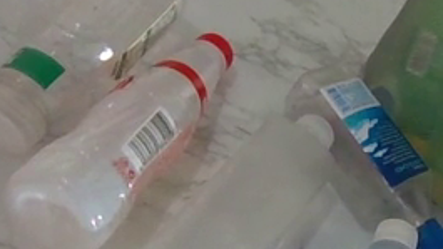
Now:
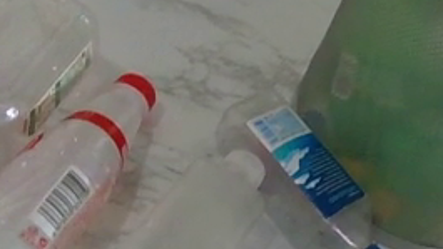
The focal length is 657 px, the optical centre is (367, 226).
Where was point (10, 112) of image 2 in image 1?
[105, 53]
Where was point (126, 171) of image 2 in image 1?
[200, 125]
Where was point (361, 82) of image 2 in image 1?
[436, 58]
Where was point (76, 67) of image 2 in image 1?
[165, 19]
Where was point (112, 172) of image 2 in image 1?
[193, 121]
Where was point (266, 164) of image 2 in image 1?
[336, 131]
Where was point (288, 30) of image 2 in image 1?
[354, 13]
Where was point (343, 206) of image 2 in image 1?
[407, 177]
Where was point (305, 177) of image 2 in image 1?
[373, 146]
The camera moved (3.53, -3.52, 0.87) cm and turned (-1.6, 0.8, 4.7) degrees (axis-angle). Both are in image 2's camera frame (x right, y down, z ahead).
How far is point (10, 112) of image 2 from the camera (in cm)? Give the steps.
In image 1: (105, 53)
Lens distortion: small
Corrected for the turn = (105, 53) rotated by (1.6, -0.8, -4.7) degrees = (78, 55)
Shift in x = 78 - 10 = 68 px
Pixels from centre = 78 - 367 = -289 px
Depth = (focal length × move right - pixels from centre × move ahead) / shift = (657 × 3.53 - (-289) × 0.87) / 68 = (2319.21 - (-251.43)) / 68 = 2570.64 / 68 = 37.8 cm
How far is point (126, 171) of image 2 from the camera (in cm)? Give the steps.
In image 1: (200, 125)
Lens distortion: small
Corrected for the turn = (200, 125) rotated by (1.6, -0.8, -4.7) degrees = (181, 120)
Shift in x = 181 - 126 = 55 px
Pixels from centre = 181 - 367 = -186 px
Depth = (focal length × move right - pixels from centre × move ahead) / shift = (657 × 3.53 - (-186) × 0.87) / 55 = (2319.21 - (-161.82)) / 55 = 2481.03 / 55 = 45.1 cm
